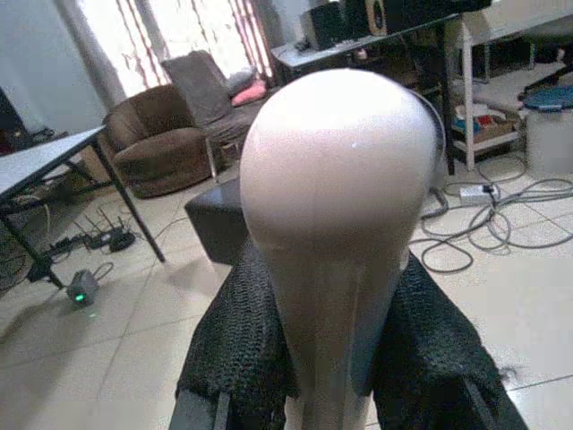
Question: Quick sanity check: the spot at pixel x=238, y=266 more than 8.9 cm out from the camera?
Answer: no

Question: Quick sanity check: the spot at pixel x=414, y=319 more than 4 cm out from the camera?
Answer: yes

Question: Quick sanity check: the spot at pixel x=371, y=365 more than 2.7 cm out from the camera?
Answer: yes

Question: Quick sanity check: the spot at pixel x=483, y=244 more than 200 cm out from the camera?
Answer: no

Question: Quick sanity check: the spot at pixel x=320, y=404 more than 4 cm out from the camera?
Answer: yes

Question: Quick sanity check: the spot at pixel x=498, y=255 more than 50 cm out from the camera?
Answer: yes

